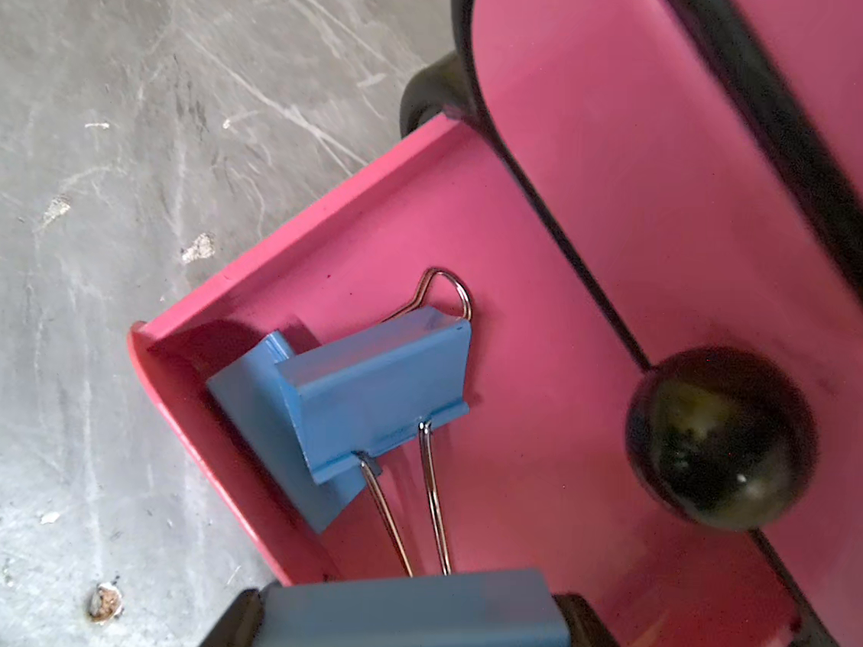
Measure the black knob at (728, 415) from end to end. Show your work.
Physical span ≈ 2.9 cm
Edges: (693, 520), (749, 354)
Span in pixels = √((749 − 693)² + (520 − 354)²) = 175 px
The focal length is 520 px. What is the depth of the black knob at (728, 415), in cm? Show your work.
Depth = focal length × physical span ÷ span in pixels = 520 × 2.9 ÷ 175 = 8.6 cm
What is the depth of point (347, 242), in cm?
16.2
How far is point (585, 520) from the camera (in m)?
0.176
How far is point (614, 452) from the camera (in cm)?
17.9
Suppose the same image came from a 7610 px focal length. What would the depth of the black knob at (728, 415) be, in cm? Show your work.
Depth = focal length × physical span ÷ span in pixels = 7610 × 2.9 ÷ 175 = 126.1 cm
